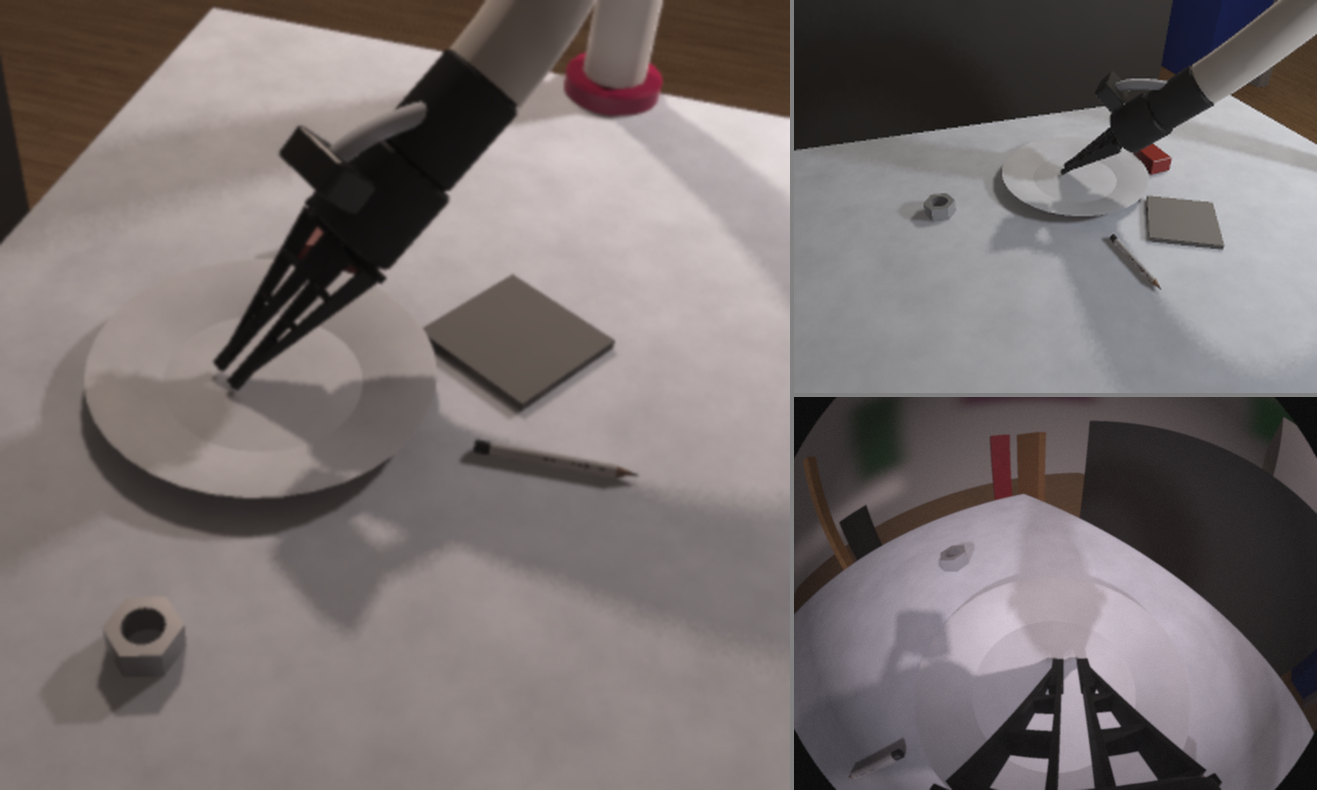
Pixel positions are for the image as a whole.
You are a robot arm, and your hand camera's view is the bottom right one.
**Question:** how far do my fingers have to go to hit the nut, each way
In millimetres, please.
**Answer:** Left by 151 mm, up by 98 mm, forward by 73 mm.

